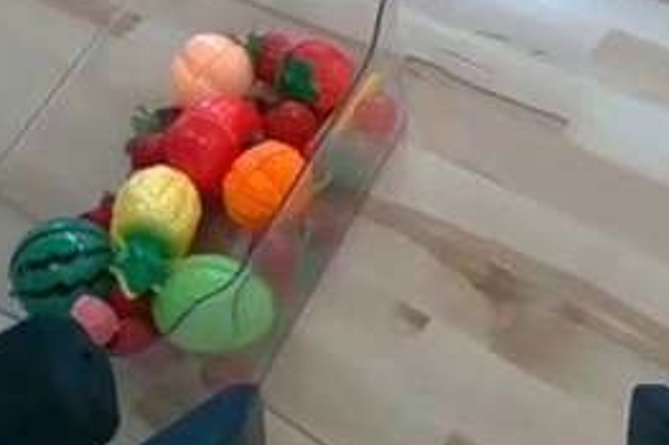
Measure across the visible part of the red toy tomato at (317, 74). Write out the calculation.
Real span ~ 3.5 cm
Opposite edges: (304, 101), (331, 46)
Span in the image = sqrt((331 - 304)**2 + (101 - 46)**2) = 61 px
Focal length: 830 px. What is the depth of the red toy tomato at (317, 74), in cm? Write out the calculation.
Depth = focal length * real span / span in the image = 830 * 3.5 / 61 = 47.6 cm
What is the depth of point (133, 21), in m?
0.600
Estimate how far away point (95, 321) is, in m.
0.417
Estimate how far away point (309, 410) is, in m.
0.429
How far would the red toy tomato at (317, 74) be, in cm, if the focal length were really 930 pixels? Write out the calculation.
Depth = focal length * real span / span in the image = 930 * 3.5 / 61 = 53.4 cm
